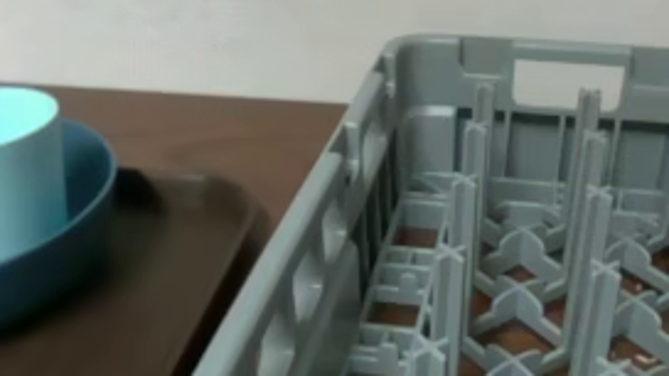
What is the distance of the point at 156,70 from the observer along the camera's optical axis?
64.8 centimetres

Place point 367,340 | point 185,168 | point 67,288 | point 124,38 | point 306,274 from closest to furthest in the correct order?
point 306,274, point 367,340, point 67,288, point 185,168, point 124,38

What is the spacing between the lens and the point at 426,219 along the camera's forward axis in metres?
0.456

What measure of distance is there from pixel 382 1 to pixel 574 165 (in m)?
0.222

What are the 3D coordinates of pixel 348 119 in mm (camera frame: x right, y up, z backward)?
(7, 31, -365)

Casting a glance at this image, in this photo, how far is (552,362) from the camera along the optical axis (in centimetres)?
33.6

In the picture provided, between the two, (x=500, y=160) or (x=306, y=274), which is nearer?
(x=306, y=274)

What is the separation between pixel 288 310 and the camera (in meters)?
0.269

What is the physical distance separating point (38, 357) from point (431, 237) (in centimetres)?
21.1

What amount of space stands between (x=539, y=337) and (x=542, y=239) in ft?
0.234

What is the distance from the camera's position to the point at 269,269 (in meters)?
0.252

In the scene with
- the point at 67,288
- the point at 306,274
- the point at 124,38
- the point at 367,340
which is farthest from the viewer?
the point at 124,38

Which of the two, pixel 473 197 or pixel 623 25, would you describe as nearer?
pixel 473 197

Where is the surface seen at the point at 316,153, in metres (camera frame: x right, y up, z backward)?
(-0.011, 0.023, -0.549)

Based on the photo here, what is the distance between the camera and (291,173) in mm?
524

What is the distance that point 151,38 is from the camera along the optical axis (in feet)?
2.090

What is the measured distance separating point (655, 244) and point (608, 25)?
19.6 cm

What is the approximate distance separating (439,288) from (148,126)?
0.355 metres

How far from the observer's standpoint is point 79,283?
0.418 metres

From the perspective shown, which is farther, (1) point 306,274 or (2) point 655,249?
(2) point 655,249

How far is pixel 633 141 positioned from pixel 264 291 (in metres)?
0.292

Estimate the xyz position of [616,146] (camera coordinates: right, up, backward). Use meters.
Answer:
(0.163, 0.024, -0.453)

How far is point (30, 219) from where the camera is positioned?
1.269 feet
